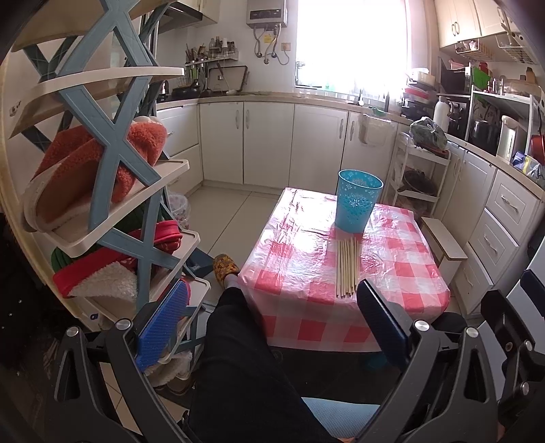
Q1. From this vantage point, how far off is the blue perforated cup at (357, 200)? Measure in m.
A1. 0.529 m.

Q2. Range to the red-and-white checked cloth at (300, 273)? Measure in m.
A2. 0.451 m.

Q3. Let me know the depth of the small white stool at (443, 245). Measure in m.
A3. 0.801 m.

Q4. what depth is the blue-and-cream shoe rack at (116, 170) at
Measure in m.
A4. 0.186 m.

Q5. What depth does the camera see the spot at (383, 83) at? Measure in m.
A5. 1.432 m.

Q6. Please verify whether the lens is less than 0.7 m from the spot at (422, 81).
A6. No.

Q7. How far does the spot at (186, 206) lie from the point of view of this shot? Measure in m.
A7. 1.043 m.

